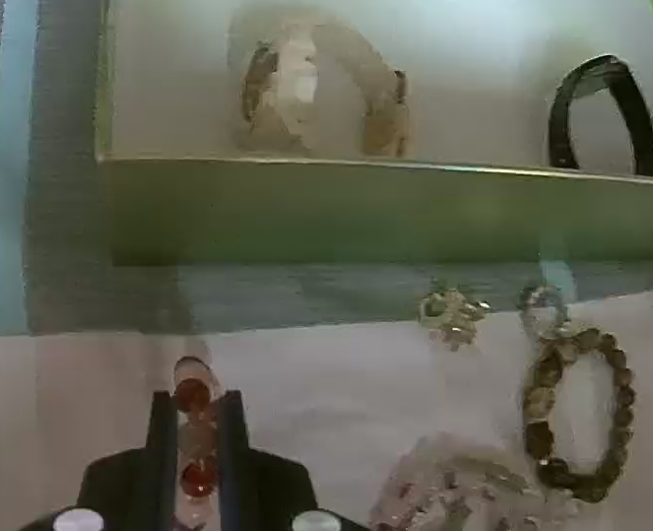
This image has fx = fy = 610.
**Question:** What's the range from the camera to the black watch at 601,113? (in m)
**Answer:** 0.276

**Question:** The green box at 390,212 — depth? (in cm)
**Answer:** 17.1

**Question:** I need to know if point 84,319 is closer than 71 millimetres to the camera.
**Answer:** No

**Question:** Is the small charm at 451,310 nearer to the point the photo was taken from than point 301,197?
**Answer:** No

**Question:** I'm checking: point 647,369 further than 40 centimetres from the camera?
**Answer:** No

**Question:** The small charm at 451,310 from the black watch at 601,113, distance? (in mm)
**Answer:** 145

